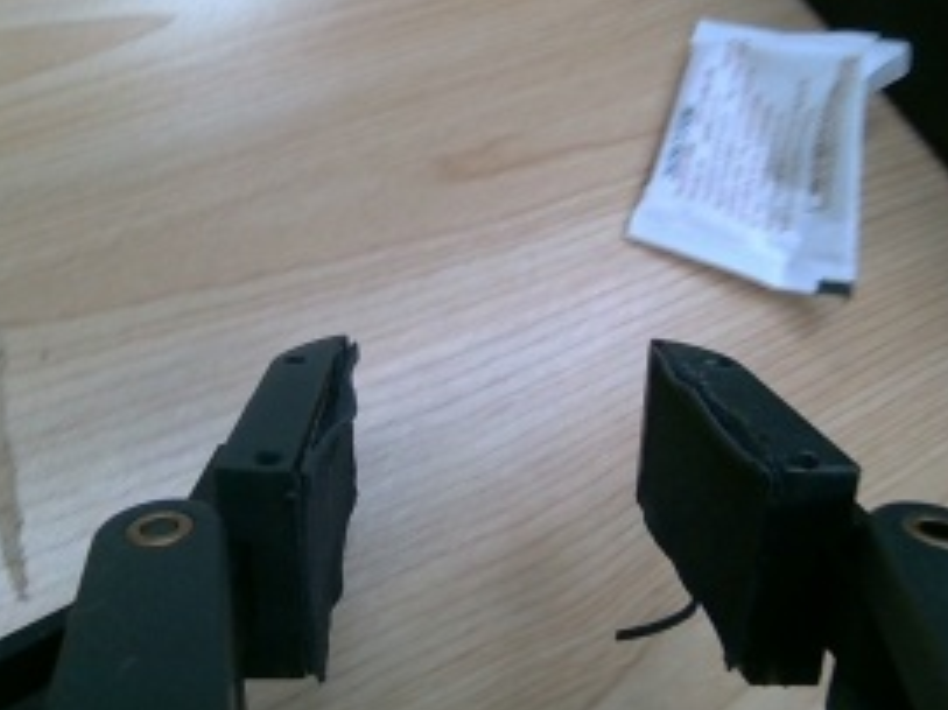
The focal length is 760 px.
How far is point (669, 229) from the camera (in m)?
0.153
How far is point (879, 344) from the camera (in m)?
0.154
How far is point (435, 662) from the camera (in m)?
0.114
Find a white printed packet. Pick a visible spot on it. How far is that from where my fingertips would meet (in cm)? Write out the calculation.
Where the fingertips would meet: at (498, 411), depth ≈ 11.4 cm
White printed packet: at (750, 204), depth ≈ 15.7 cm
Forward = object depth - fingertip depth = 15.7 - 11.4 = 4.3 cm
Right of the fingertips ≈ 5.6 cm
Down from the fingertips ≈ -4.0 cm
Total distance = sqrt(forward^2 + right^2 + down^2) = sqrt(4.3^2 + 5.6^2 + (-4.0)^2) = 8.1 cm
